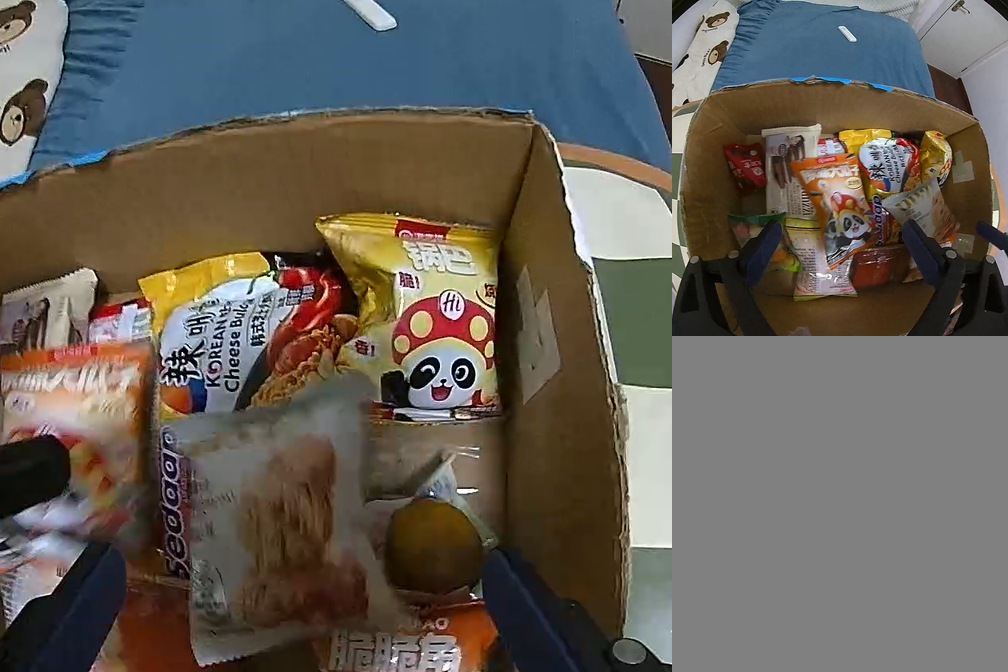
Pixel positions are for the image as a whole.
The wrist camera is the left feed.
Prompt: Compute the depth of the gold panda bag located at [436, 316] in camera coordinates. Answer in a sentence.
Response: That's 17.8 cm.

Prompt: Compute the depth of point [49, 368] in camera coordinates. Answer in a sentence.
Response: That's 19.8 cm.

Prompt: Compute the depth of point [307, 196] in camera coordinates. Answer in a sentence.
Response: That's 19.1 cm.

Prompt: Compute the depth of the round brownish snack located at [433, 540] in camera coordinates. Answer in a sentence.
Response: That's 16.8 cm.

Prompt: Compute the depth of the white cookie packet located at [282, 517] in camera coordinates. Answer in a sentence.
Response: That's 16.0 cm.

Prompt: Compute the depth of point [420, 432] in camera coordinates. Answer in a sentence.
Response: That's 20.7 cm.

